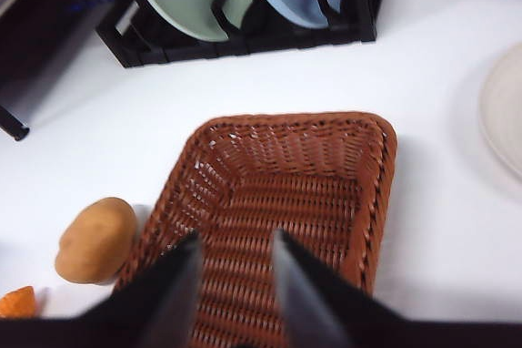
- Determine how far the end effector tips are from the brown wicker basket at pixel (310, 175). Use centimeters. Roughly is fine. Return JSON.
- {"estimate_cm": 29}
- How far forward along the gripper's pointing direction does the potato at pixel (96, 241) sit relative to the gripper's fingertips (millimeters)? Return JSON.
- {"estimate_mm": 232}
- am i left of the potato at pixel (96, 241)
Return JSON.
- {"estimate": false}
